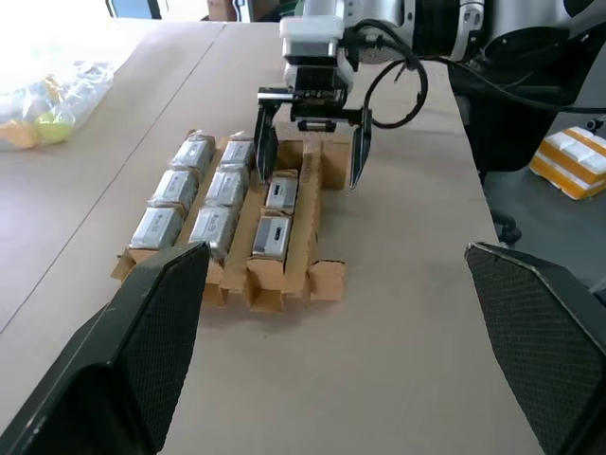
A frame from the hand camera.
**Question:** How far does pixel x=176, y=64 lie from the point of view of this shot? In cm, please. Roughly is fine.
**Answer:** About 57cm

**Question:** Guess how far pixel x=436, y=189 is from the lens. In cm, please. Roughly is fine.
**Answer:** About 35cm

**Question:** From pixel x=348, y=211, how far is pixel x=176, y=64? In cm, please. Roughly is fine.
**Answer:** About 41cm

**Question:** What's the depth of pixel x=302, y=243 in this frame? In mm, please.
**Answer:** About 274mm

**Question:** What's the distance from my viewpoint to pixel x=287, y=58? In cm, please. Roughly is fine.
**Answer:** About 27cm

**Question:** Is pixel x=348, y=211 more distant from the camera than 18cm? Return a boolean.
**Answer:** True

